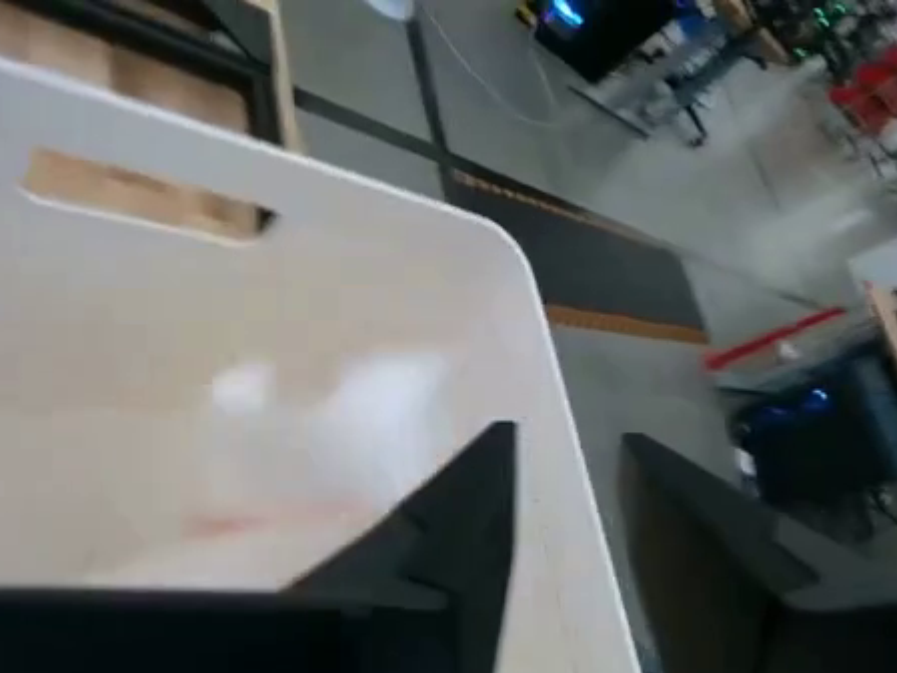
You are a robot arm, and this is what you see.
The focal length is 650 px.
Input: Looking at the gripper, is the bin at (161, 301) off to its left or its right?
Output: left
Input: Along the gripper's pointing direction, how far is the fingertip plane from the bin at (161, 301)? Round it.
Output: approximately 16 centimetres
